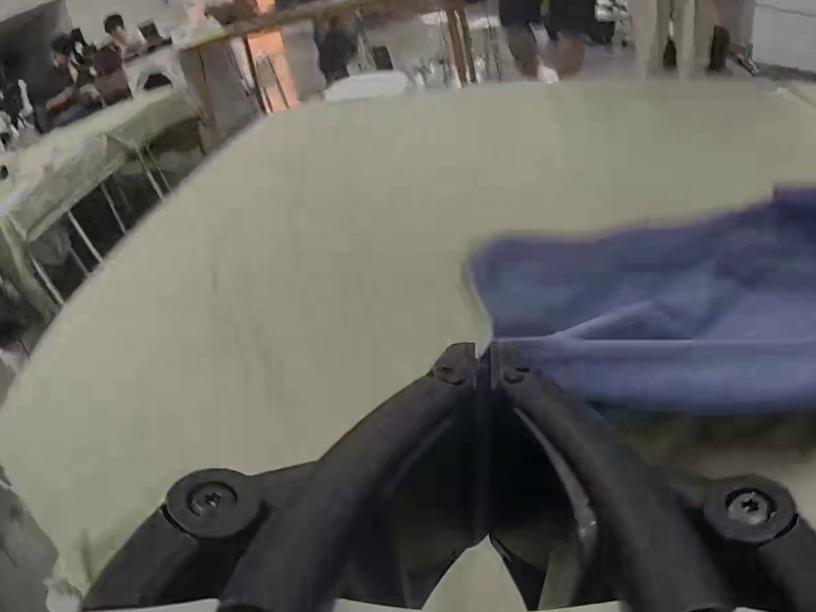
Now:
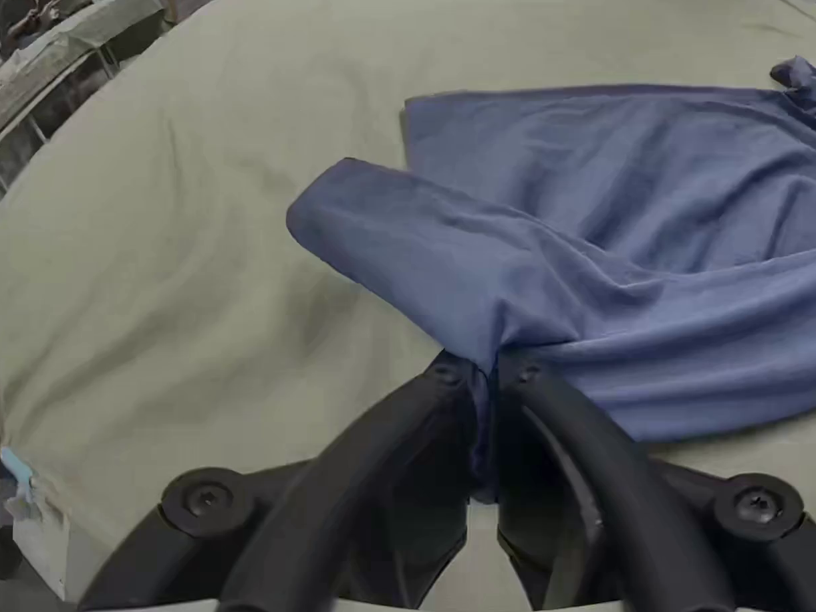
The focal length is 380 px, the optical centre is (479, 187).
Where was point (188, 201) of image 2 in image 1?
[264, 401]
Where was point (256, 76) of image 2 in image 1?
[307, 255]
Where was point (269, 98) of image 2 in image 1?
[324, 289]
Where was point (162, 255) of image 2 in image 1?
[249, 452]
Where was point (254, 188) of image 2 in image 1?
[325, 399]
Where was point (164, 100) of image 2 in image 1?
[217, 264]
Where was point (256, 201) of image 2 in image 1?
[330, 413]
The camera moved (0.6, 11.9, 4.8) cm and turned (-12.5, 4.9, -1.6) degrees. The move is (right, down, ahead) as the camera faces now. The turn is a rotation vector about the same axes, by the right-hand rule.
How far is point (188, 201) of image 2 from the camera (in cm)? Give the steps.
In image 1: (264, 401)
Lens distortion: too large to triangulate
Estimated depth ~ 25.3 cm
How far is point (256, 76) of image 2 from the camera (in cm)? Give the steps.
In image 1: (307, 255)
Lens distortion: too large to triangulate
Estimated depth ~ 40.6 cm
